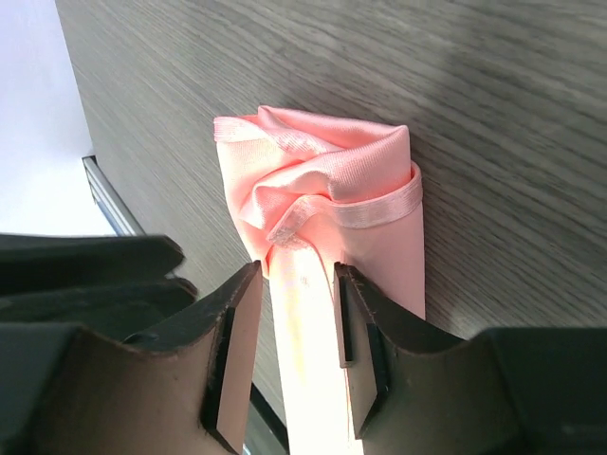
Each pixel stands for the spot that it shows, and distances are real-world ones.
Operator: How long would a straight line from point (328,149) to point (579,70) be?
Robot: Around 6.4 cm.
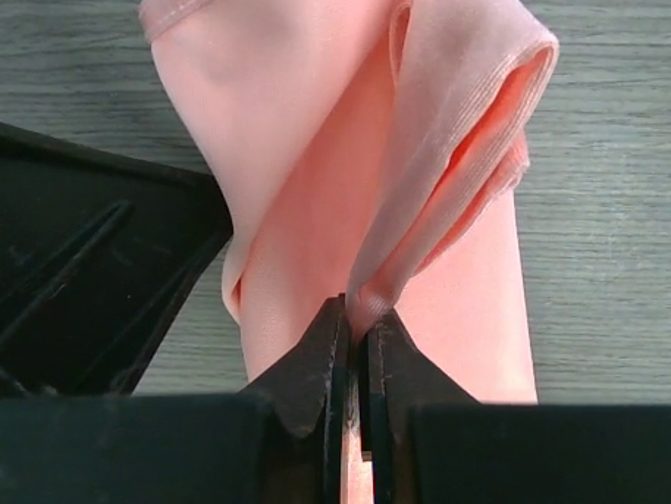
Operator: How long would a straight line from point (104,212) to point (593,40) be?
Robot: Around 12.9 cm.
